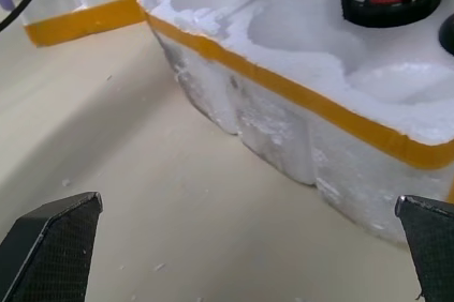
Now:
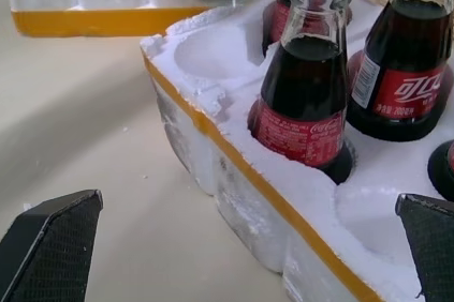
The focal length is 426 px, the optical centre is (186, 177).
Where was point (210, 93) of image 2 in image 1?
[208, 18]
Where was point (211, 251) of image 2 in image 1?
[244, 181]
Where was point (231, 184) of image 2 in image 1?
[246, 102]
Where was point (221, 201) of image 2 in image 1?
[243, 129]
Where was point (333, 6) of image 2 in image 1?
out of view
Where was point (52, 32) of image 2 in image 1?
[63, 38]
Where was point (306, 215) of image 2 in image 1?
[316, 88]
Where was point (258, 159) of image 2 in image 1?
[262, 57]
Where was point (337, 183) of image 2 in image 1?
[348, 73]
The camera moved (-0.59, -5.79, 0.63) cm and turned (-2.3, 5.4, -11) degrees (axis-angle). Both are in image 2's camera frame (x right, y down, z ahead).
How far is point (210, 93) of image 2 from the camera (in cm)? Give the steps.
Same point in image 1: (208, 18)
Lens distortion: small
Corrected for the turn = (208, 18) rotated by (2.3, -5.4, 11) degrees = (200, 2)
Shift in y = 2 − 93 = -91 px
Pixels from centre = 2 − 177 = -175 px
Depth = (focal length × move down − pixels from centre × move ahead) / shift = (426 × (-5.79) − (-175) × 0.63) / (-91) = (-2466.54 − (-110.25)) / (-91) = -2356.29 / (-91) = 25.9 cm
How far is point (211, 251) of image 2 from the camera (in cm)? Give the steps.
Same point in image 1: (244, 181)
Lens distortion: small
Corrected for the turn = (244, 181) rotated by (2.3, -5.4, 11) degrees = (204, 171)
Shift in y = 171 − 251 = -80 px
Pixels from centre = 171 − 177 = -6 px
Depth = (focal length × move down − pixels from centre × move ahead) / shift = (426 × (-5.79) − (-6) × 0.63) / (-80) = (-2466.54 − (-3.78)) / (-80) = -2462.76 / (-80) = 30.8 cm
